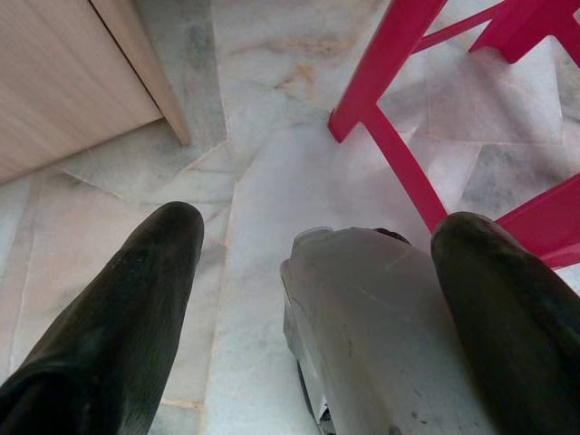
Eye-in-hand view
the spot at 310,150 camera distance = 59.2 centimeters
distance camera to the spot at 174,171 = 58.2 centimeters
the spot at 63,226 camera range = 56.3 centimeters
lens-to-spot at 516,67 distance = 64.4 centimeters
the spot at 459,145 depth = 60.6 centimeters
